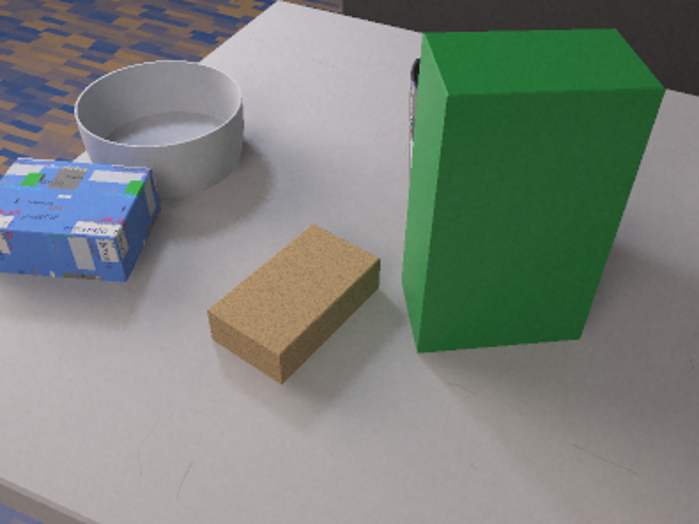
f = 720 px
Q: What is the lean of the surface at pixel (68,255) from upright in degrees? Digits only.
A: 0
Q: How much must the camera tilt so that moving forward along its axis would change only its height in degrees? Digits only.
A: 45
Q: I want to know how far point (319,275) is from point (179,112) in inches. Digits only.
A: 9
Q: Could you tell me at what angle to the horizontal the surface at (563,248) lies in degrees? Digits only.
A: 90
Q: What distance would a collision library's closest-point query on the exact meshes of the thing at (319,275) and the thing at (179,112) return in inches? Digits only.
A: 4
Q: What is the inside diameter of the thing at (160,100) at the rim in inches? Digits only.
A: 4
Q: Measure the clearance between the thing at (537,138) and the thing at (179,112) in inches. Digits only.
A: 6
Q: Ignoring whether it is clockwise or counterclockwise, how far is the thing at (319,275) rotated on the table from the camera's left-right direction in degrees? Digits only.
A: 53
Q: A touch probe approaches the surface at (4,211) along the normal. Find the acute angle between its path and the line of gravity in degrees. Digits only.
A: 0
